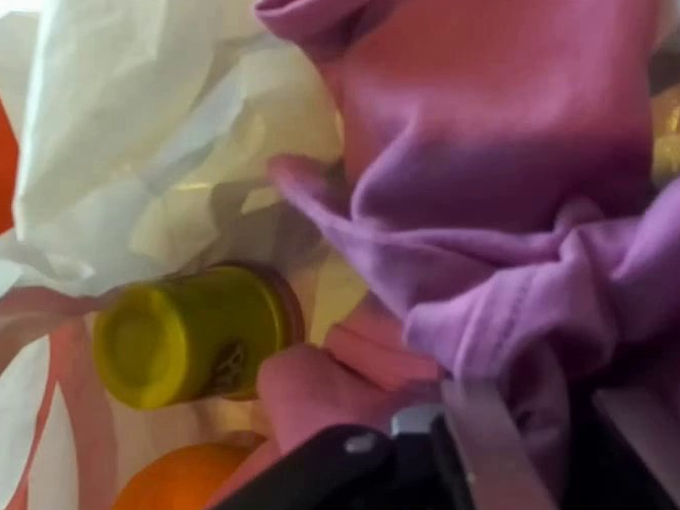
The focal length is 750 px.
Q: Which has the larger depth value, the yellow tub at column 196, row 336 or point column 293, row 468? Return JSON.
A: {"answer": "yellow tub at column 196, row 336"}
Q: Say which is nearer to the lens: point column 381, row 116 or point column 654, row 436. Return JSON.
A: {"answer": "point column 654, row 436"}
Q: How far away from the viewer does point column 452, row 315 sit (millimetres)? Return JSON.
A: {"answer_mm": 131}
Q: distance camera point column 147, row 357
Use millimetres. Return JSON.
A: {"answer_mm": 226}
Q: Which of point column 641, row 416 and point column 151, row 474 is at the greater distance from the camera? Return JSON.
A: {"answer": "point column 151, row 474"}
